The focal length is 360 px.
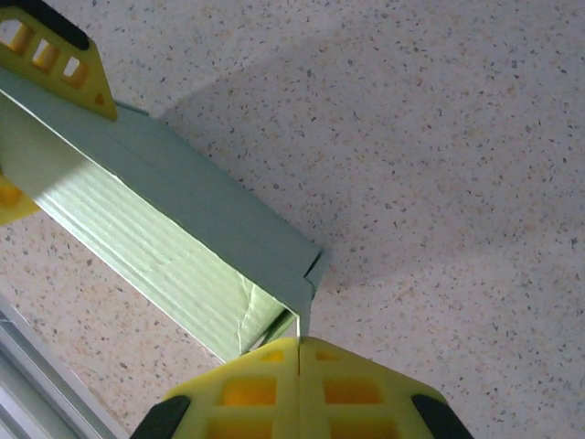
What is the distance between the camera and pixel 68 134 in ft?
0.363

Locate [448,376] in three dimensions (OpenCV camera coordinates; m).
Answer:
(0.095, 0.094, 0.218)

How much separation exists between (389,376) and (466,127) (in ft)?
0.630

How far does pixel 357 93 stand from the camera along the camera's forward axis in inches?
8.80

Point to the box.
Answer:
(183, 210)

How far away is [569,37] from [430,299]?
17.6 centimetres

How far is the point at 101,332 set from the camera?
24.1 centimetres

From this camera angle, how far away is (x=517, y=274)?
8.43 inches

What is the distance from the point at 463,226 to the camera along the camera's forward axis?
217 mm

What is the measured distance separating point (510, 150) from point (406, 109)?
0.067 m

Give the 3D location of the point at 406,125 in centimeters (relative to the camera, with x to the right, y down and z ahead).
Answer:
(6.9, -6.0, 22.1)

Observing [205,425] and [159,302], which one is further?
[159,302]

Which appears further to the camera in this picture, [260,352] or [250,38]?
[250,38]

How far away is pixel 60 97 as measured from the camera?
13.7 cm

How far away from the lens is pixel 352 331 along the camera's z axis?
224 millimetres

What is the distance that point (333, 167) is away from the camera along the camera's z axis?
0.739 feet

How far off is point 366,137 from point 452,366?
15.0 cm

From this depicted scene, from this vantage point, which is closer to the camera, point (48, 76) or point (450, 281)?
point (48, 76)
